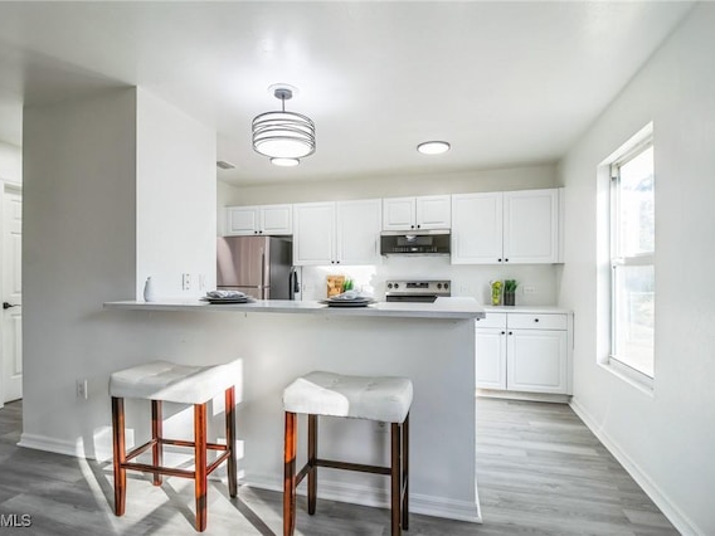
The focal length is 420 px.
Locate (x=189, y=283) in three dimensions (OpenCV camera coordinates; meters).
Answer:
(-1.25, 0.12, 3.05)

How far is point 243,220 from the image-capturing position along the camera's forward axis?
5.11 m

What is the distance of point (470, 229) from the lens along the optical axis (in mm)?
4430

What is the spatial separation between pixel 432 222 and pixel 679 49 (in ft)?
8.78

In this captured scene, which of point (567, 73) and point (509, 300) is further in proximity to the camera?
point (509, 300)

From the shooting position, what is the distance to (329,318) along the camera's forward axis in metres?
2.21

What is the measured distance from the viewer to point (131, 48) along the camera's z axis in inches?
84.7

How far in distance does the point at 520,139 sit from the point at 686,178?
6.00 feet

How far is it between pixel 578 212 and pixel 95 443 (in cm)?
409

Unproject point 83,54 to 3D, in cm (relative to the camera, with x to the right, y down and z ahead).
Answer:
(-148, -115, 221)

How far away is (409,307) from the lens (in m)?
2.05

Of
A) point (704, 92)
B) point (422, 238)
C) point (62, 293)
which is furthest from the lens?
point (422, 238)

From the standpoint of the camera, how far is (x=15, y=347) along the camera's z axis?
3.79 m

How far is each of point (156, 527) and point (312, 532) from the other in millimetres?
720

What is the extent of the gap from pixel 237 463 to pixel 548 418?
255 cm

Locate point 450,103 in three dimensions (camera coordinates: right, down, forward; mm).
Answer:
(632, -1126, 2870)

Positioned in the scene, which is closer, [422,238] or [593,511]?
[593,511]

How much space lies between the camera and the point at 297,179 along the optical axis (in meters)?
5.12

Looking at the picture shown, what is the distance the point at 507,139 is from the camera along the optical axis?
3.63m

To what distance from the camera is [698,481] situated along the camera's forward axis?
6.01ft

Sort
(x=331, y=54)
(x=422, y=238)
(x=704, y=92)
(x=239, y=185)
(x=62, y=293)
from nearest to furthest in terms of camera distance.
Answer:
(x=704, y=92), (x=331, y=54), (x=62, y=293), (x=422, y=238), (x=239, y=185)

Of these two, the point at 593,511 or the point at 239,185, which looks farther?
the point at 239,185

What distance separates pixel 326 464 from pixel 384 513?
0.41 metres
